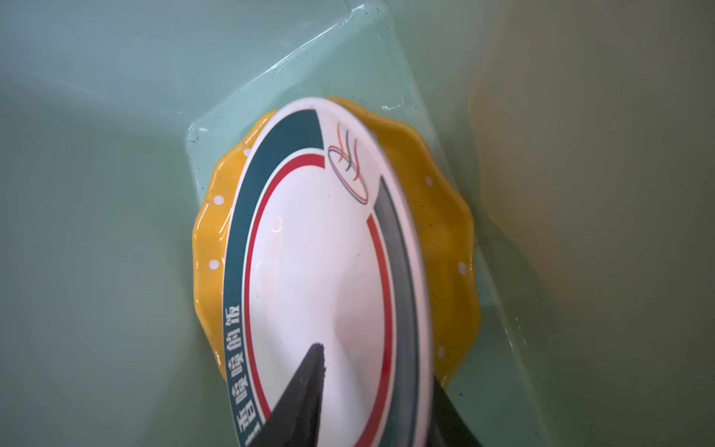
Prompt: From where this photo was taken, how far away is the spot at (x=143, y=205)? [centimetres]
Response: About 17.6 cm.

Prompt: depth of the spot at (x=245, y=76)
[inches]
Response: It's roughly 7.5 in from the lens.

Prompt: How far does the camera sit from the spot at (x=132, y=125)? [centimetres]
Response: It's 18.1 cm away.

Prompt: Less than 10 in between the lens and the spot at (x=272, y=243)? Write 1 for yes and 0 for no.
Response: 1

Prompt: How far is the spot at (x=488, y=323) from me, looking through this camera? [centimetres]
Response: 14.4 cm from the camera.

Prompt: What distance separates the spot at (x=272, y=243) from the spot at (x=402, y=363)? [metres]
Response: About 0.105 m, straight-line.

